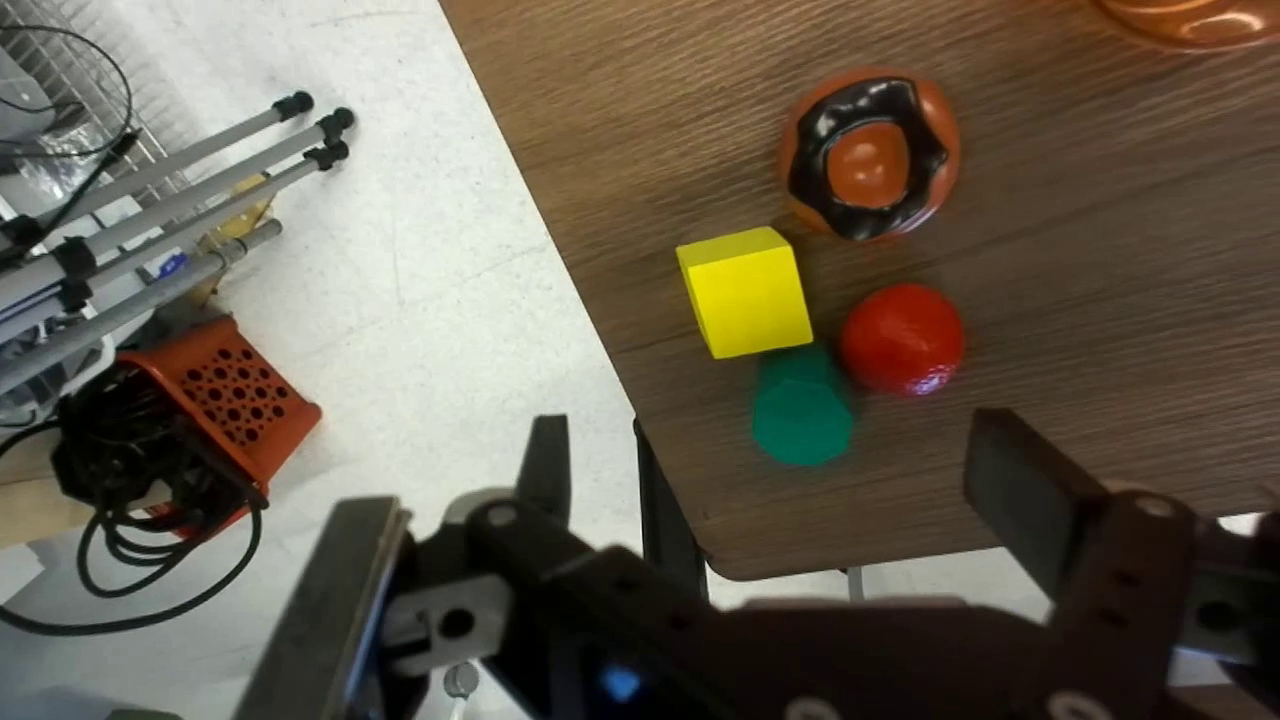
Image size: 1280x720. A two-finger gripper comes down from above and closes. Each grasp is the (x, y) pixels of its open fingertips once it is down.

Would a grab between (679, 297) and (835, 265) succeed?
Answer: Yes

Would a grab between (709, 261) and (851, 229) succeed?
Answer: No

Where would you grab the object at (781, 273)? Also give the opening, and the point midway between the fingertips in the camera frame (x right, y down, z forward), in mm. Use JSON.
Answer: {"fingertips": [[681, 297], [832, 266]], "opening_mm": 61, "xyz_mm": [46, -31, 289]}

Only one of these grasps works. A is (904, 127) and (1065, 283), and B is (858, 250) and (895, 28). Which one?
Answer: B

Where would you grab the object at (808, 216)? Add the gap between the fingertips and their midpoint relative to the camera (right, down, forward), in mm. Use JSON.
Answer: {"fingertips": [[839, 29], [896, 252]], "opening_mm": 81, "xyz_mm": [81, -74, 256]}

